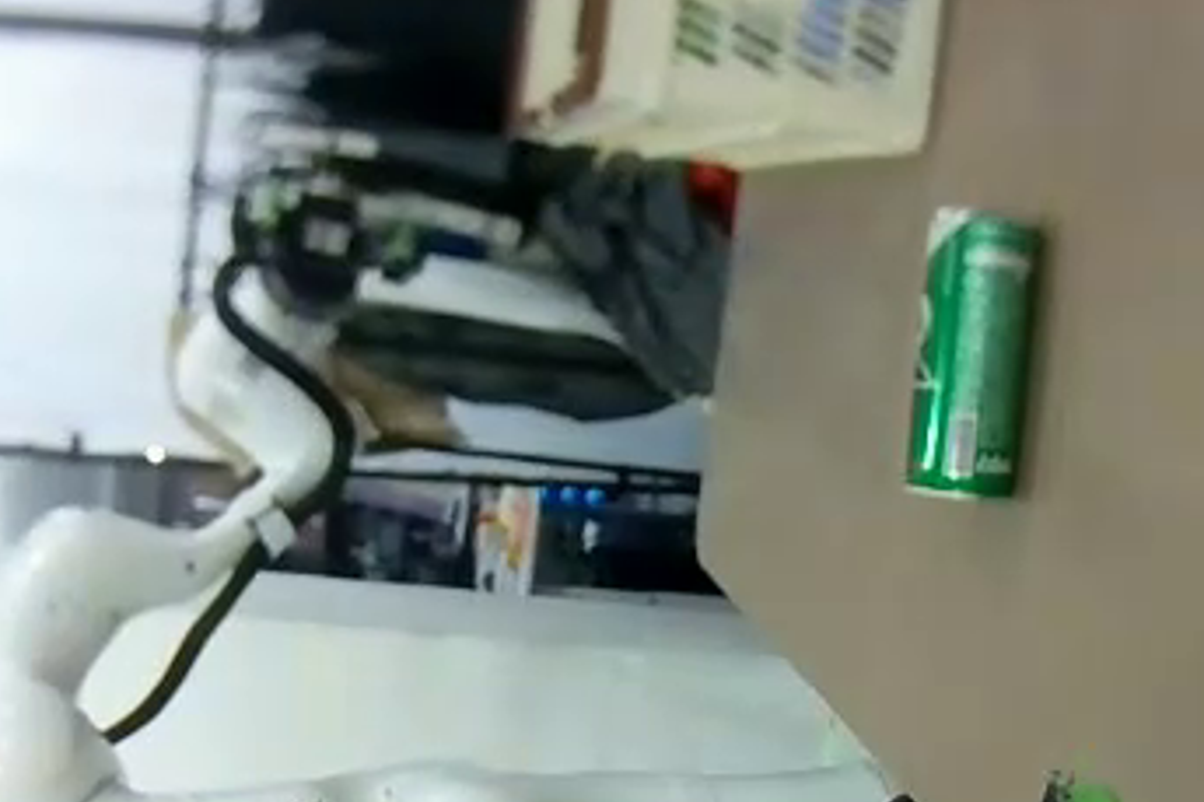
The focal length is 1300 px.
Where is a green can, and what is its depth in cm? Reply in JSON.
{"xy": [978, 309], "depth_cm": 58.1}
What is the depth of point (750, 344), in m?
1.038
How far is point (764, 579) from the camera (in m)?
0.942
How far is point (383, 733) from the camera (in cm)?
178.5
